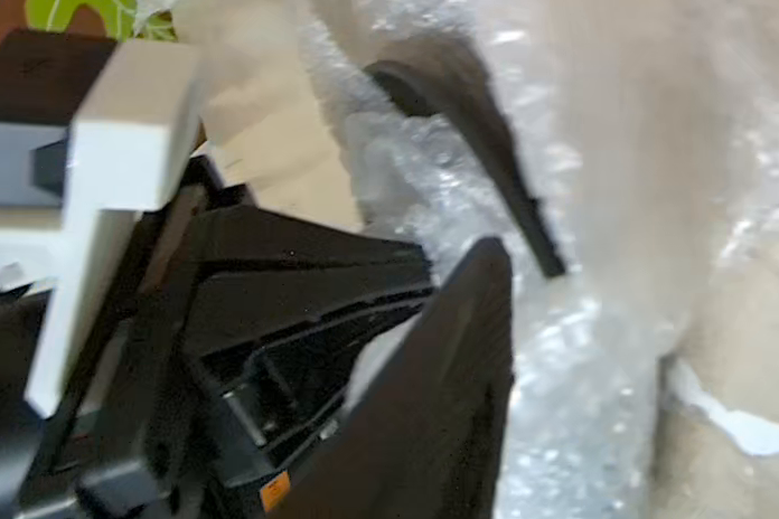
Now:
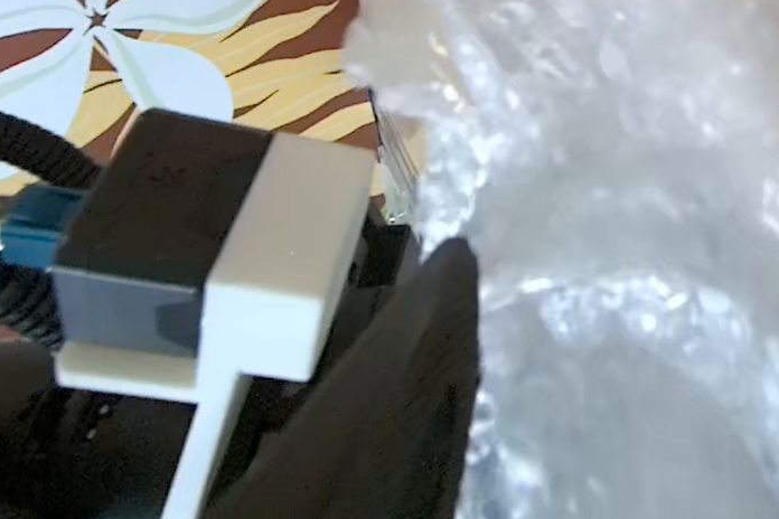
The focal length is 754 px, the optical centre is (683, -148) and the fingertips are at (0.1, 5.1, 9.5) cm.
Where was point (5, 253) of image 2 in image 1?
out of view
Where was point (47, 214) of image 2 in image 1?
out of view
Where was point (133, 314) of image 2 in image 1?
[11, 164]
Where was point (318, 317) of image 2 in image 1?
[166, 146]
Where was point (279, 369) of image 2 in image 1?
[133, 202]
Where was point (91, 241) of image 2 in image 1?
out of view
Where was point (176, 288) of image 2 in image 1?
[48, 129]
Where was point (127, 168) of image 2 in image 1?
[9, 68]
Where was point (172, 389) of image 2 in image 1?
[45, 237]
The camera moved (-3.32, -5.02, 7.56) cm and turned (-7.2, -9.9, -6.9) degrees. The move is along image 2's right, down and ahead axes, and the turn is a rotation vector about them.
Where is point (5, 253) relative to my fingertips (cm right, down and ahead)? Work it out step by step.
Same point in image 1: out of view, so can't triangulate
Depth by eye ≈ 14.1 cm
Right of the camera ≈ -12.7 cm
Down from the camera ≈ 7.0 cm
Offset = (right, down, depth) - fingertips = (-12.7, 7.0, 14.1) - (0.1, 5.1, 9.5) = (-12.8, 1.9, 4.6) cm
Between the fingers? no
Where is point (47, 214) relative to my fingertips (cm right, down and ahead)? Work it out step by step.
Same point in image 1: out of view, so can't triangulate
Depth by eye ≈ 14.1 cm
Right of the camera ≈ -11.9 cm
Down from the camera ≈ 6.3 cm
Offset = (right, down, depth) - fingertips = (-11.9, 6.3, 14.1) - (0.1, 5.1, 9.5) = (-12.0, 1.2, 4.6) cm
Between the fingers? no
